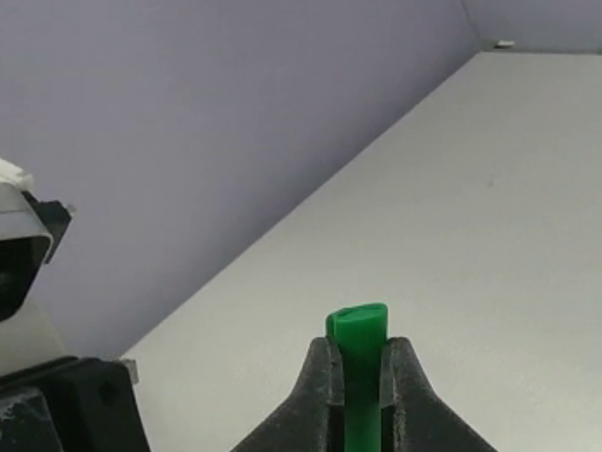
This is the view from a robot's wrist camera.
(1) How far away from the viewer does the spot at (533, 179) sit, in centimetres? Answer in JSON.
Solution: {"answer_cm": 60.8}
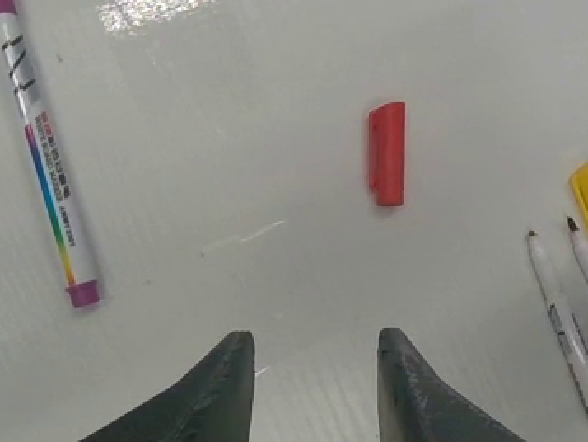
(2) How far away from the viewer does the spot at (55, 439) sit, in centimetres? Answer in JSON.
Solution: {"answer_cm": 22.1}
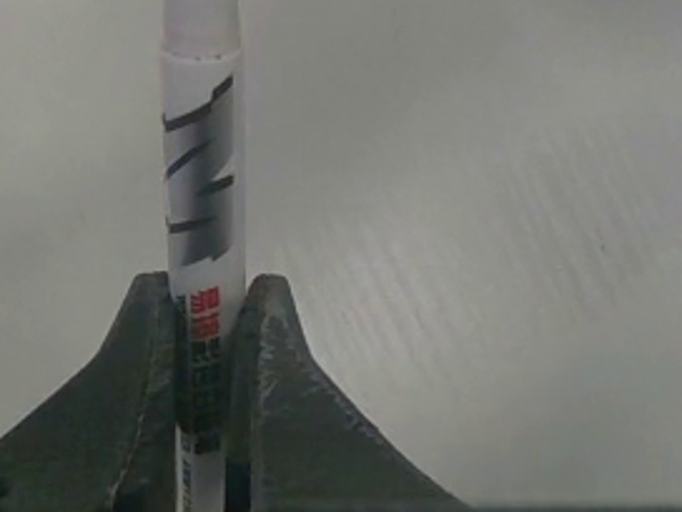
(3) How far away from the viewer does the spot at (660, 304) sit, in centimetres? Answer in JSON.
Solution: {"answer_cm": 25.9}
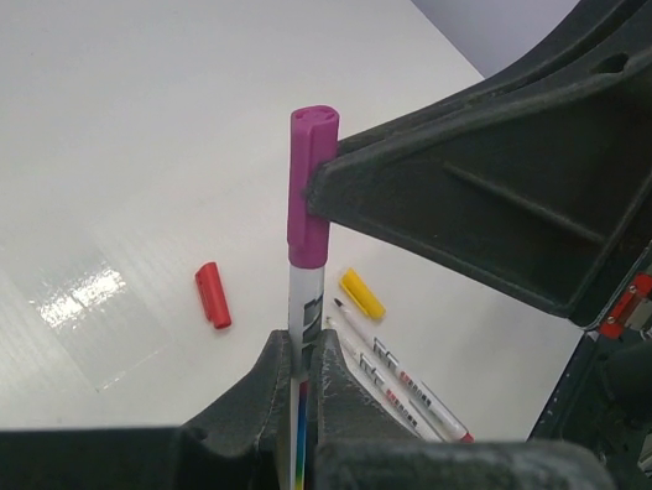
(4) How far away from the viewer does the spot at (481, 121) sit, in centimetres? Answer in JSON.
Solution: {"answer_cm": 11.8}
